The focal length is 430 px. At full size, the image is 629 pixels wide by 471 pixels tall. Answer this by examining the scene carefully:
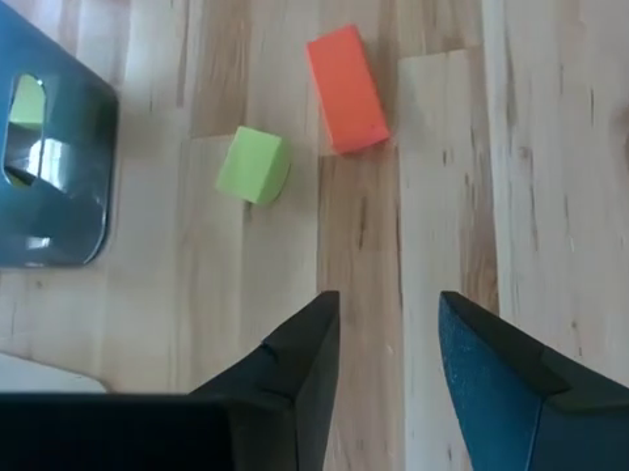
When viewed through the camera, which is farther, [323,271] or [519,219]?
[323,271]

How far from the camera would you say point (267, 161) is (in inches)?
8.73

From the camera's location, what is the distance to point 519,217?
0.617ft

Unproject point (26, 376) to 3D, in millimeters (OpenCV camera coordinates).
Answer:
(-176, 87, 277)

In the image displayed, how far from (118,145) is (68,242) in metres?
0.071

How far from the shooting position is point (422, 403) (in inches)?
7.52

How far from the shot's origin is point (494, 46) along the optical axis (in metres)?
0.205

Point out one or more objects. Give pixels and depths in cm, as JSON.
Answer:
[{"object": "grey bin", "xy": [15, 164], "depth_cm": 21.6}]

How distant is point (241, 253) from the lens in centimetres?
23.9

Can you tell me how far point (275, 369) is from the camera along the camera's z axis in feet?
0.219

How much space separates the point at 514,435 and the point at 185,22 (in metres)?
0.297

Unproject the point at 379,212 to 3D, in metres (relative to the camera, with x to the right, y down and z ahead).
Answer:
(0.033, -0.012, 0.214)

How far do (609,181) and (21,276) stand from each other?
347mm

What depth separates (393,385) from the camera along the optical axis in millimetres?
197

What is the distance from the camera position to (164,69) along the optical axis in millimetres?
281

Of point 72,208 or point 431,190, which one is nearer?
point 431,190

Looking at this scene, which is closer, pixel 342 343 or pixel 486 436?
pixel 486 436

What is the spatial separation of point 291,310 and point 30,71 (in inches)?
7.03
